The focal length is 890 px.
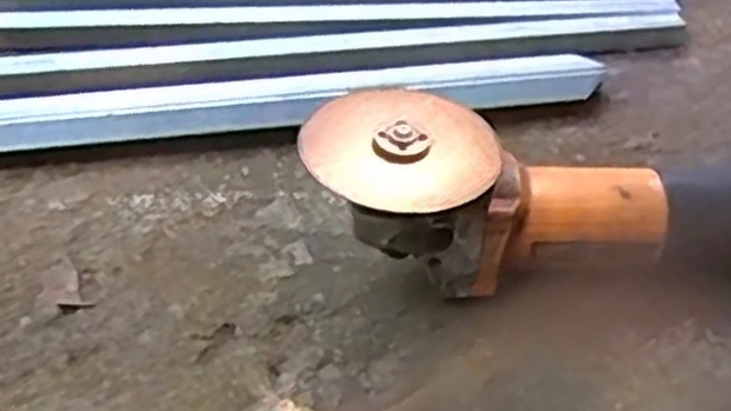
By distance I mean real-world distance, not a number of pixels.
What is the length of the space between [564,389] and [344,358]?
117 millimetres

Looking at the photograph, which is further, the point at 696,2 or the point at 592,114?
the point at 696,2

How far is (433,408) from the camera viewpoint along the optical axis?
450 mm

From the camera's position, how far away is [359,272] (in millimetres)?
514

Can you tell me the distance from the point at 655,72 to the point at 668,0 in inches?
2.72

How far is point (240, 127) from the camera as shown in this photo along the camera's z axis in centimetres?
58.5

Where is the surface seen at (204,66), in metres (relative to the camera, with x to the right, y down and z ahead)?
(-0.112, -0.097, 0.626)

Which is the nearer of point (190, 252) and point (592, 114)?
point (190, 252)

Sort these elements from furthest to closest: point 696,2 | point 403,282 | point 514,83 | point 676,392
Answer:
point 696,2, point 514,83, point 403,282, point 676,392

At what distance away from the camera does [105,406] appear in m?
0.45

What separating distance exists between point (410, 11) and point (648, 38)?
188 millimetres

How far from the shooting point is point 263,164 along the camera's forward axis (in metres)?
0.58

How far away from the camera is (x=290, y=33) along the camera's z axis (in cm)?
65.8

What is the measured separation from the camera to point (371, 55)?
2.098ft

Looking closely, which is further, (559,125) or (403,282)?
(559,125)

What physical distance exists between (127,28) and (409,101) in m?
0.27

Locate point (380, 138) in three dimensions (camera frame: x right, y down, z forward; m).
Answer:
(0.008, -0.034, 0.452)

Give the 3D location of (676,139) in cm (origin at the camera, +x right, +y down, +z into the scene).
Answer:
(21.7, -4.6, 61.2)

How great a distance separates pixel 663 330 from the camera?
48.9cm

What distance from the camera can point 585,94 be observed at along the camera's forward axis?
619 millimetres

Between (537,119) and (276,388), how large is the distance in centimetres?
27.9

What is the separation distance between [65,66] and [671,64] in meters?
0.45

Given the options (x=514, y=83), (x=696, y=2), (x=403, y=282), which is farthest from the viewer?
(x=696, y=2)
